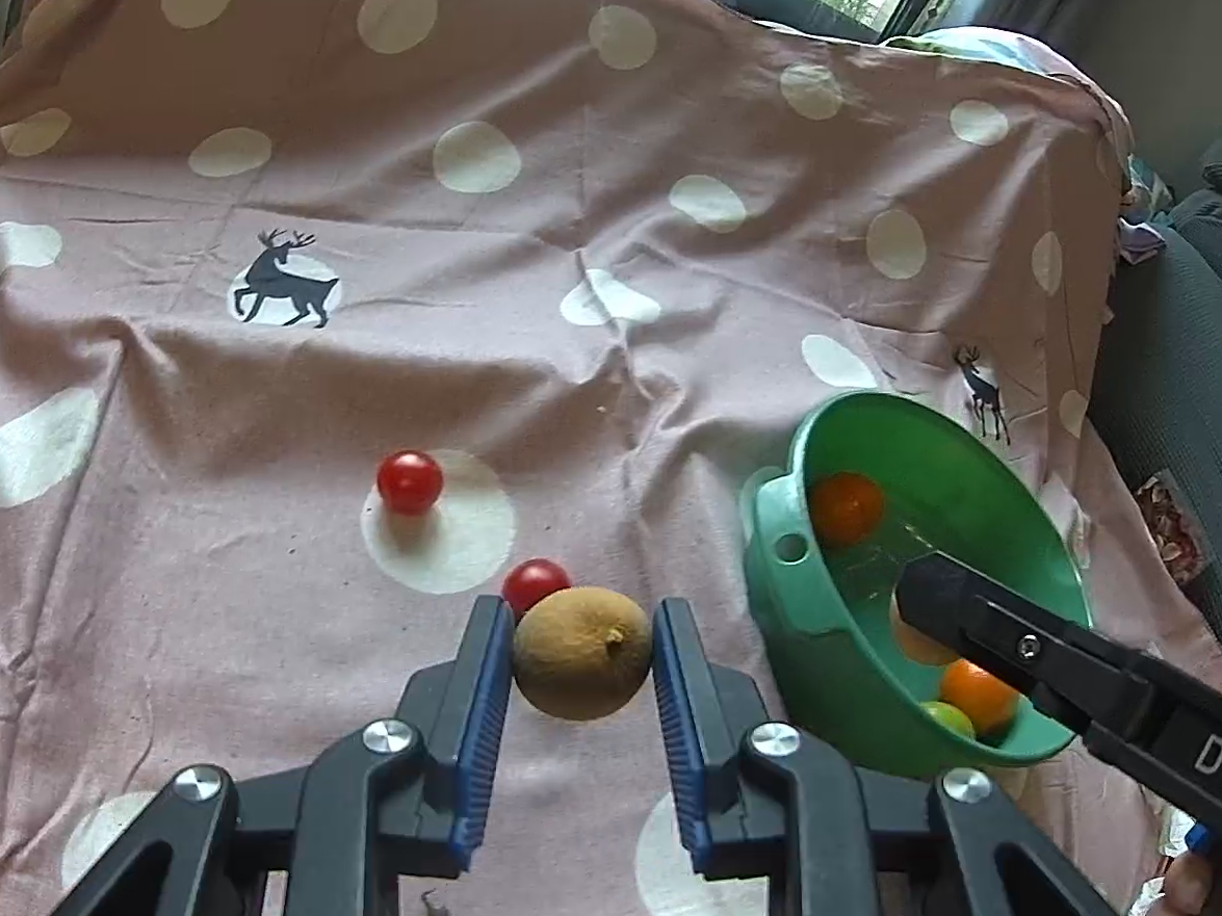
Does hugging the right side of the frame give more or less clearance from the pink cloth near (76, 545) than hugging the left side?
more

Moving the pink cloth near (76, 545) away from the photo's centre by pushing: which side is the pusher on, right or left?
right

